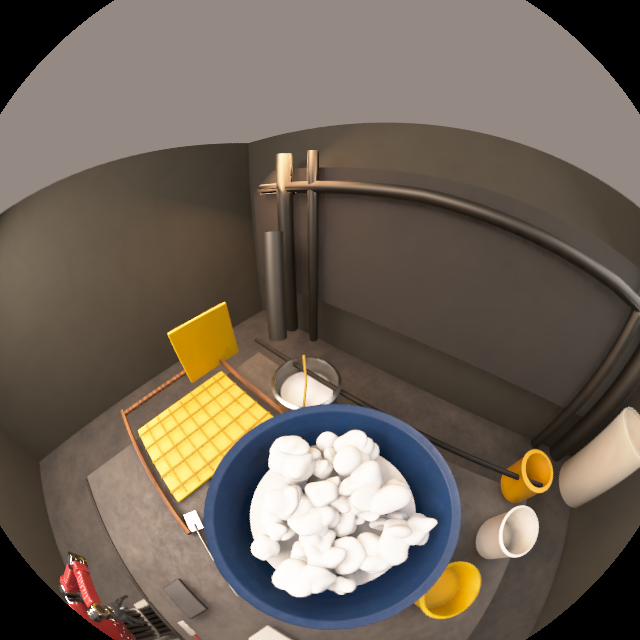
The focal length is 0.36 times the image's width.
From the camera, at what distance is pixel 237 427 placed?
4.224 ft

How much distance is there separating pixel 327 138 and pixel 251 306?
2.620 meters

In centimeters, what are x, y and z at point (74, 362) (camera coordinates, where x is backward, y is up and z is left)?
(-143.5, -46.5, 268.6)

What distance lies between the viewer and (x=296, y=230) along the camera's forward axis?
7.140 ft

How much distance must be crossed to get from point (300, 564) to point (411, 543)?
16.85 inches

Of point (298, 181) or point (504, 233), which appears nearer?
point (504, 233)

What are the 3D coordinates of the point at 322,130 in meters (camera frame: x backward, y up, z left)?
(-1.674, 1.816, -0.024)

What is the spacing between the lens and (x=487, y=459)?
1.579 m

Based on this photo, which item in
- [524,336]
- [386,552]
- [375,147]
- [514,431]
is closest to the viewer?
[386,552]

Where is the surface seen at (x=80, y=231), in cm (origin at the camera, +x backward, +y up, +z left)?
(-118.2, 83.2, 225.1)

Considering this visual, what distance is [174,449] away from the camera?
1.088m

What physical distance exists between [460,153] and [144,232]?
295.2 cm

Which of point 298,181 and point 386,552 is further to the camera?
point 298,181

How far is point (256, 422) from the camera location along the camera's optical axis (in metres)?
1.322

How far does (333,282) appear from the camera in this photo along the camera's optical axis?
220.4 cm

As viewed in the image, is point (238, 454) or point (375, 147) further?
point (375, 147)

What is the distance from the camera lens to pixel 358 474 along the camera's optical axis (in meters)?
0.795

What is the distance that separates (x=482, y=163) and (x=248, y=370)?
239.5cm

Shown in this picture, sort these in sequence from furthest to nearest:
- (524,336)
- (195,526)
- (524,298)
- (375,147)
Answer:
1. (375,147)
2. (524,336)
3. (524,298)
4. (195,526)

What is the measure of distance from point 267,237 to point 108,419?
2.889 meters

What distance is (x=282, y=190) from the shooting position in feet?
6.109

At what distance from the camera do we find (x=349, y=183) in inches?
58.69

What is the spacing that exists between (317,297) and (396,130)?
1.767 meters
